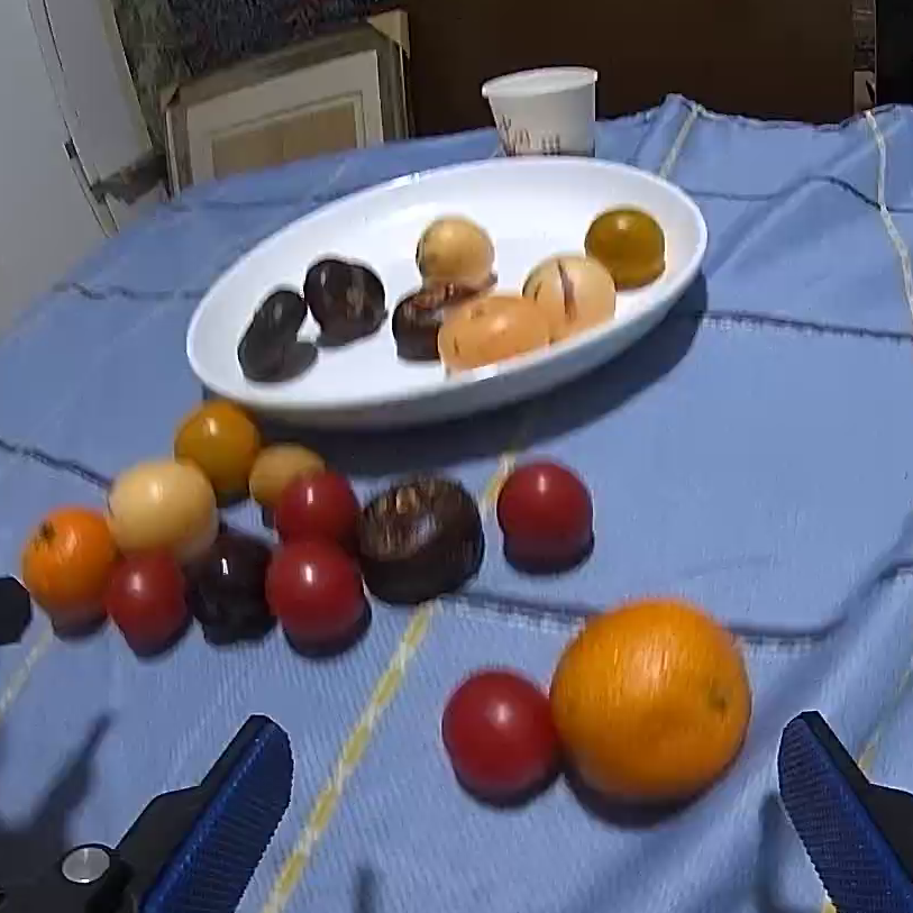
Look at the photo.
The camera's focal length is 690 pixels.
So to get the yellow fruit at (162, 503) to the orange-yellow fruit at (648, 691), are we moving it closer to the camera or farther from the camera? Closer
If someone slid the yellow fruit at (162, 503) over to the red tomato at (499, 731), would it travel up or down in the frame? Down
camera frame: the location of the orange-yellow fruit at (648, 691) relative to the red tomato at (499, 731), as left/right, up/down, forward/back distances? In m, please. A rough figure will do. 0.03 m to the right, 0.01 m up and 0.02 m back
